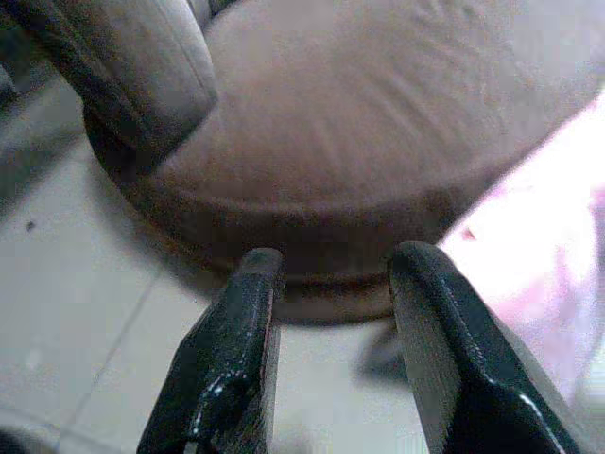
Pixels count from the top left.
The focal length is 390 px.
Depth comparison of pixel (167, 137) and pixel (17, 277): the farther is pixel (17, 277).
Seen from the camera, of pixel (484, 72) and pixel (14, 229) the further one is pixel (14, 229).
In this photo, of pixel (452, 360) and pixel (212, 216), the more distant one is pixel (212, 216).
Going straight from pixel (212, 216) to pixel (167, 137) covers 93 mm.
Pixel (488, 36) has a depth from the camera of 403 mm.
